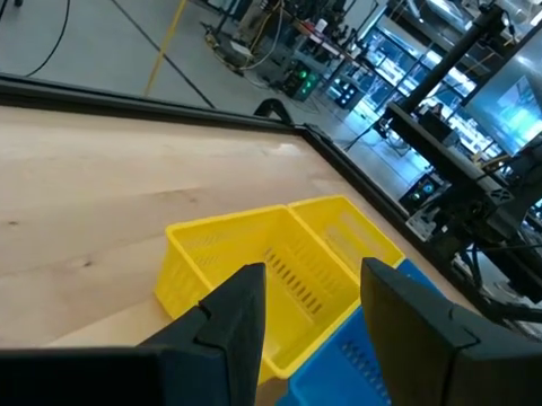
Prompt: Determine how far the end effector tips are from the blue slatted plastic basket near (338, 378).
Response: I'd put it at 22.9 centimetres.

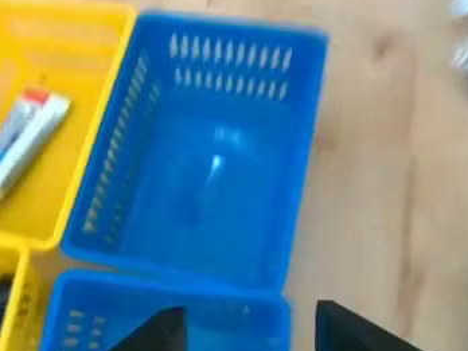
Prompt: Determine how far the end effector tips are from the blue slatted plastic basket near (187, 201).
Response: I'd put it at 17.2 centimetres.

